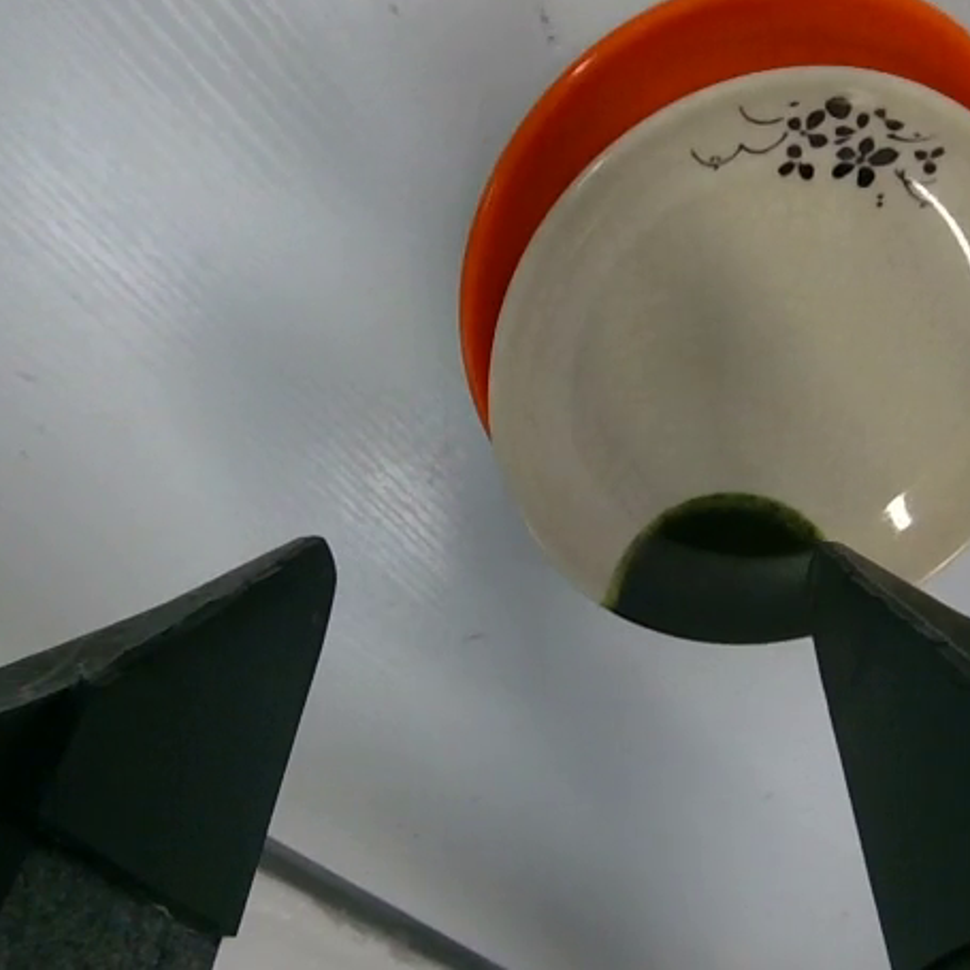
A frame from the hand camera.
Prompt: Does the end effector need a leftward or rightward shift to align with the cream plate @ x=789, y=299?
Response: right

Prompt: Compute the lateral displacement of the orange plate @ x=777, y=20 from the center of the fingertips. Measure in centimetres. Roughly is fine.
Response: right: 4cm

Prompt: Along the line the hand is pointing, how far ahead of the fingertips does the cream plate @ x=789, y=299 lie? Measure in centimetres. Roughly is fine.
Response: 9cm

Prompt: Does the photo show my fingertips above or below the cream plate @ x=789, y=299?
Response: below

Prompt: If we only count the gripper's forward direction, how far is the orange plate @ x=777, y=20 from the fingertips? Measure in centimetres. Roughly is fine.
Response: 10cm

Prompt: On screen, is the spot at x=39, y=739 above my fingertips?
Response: no

